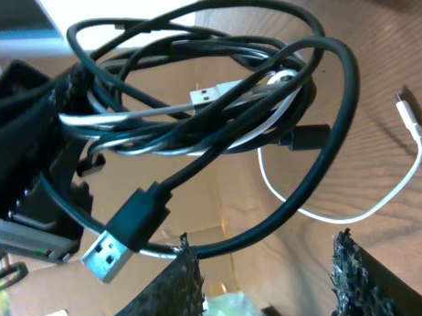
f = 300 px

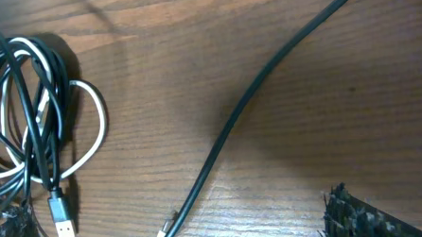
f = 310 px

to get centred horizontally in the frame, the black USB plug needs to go right.
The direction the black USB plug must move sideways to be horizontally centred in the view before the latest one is right.
